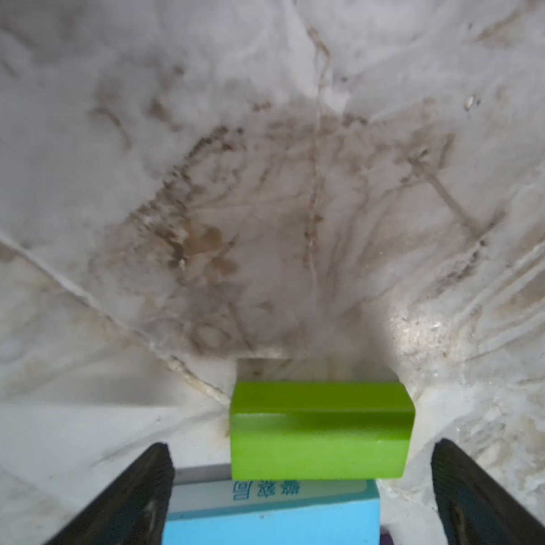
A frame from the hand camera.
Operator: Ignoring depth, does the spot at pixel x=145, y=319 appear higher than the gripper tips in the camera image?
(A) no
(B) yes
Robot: (B)
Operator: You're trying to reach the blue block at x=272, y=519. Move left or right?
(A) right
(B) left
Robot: (B)
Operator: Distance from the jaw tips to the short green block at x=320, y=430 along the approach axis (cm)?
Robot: 0.6 cm
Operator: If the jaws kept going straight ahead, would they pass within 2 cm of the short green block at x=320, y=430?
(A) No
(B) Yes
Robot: (B)
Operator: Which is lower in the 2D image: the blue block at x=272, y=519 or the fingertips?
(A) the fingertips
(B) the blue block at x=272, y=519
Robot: (B)
